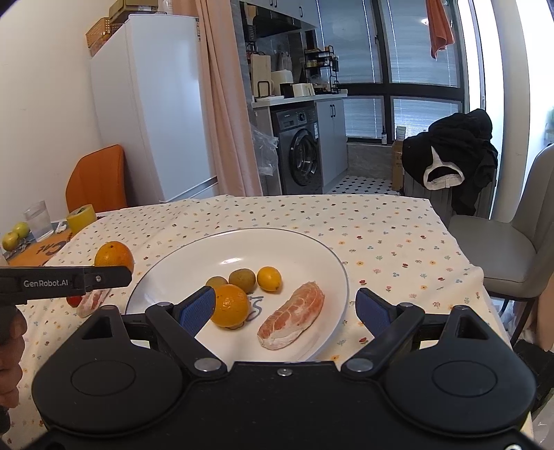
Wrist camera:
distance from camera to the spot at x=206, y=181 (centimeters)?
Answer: Roughly 119.5cm.
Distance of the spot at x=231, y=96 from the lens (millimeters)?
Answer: Roughly 1121mm from the viewpoint.
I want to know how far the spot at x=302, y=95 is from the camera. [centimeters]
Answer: About 177.7cm.
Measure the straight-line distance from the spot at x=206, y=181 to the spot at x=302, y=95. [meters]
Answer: ~1.105m
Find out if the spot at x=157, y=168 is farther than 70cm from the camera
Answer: Yep.
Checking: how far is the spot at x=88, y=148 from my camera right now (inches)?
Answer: 41.3in.
